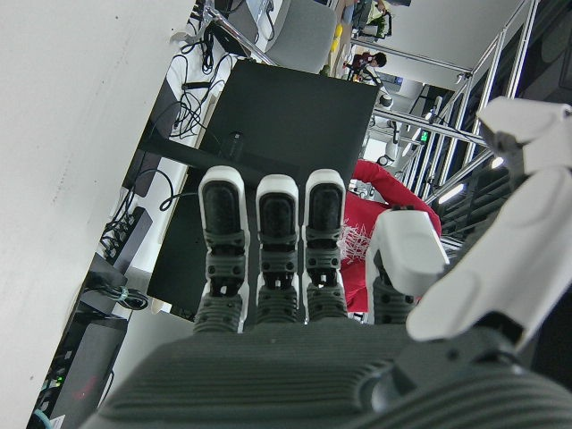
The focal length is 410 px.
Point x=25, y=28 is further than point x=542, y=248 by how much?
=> 30.6 cm
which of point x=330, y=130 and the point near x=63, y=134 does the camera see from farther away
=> point x=330, y=130
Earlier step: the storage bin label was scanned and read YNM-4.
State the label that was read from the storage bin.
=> YNM-4
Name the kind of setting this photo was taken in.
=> An indoor lab or workspace
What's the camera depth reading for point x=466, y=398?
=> 8.3 cm
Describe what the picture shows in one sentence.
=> A robotic hand with white and black fingers reaches into view in an indoor workspace, with a dark panel, tangled cables, metal railings and someone in red behind it.
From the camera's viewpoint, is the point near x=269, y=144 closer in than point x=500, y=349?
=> no
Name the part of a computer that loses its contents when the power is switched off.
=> RAM
